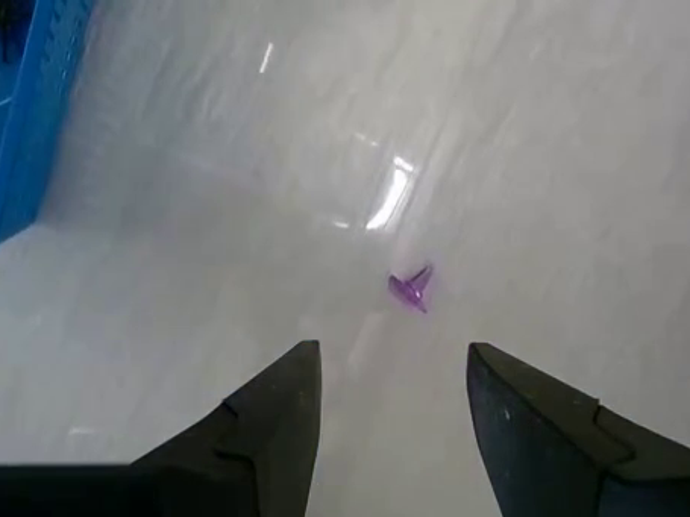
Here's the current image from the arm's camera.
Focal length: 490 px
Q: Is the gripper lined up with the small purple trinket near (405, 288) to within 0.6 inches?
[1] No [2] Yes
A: 1
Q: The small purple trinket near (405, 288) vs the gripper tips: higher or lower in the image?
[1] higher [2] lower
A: 1
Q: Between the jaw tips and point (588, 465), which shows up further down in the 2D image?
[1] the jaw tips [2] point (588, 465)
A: 2
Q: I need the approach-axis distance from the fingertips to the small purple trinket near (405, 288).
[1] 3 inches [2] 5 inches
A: 2
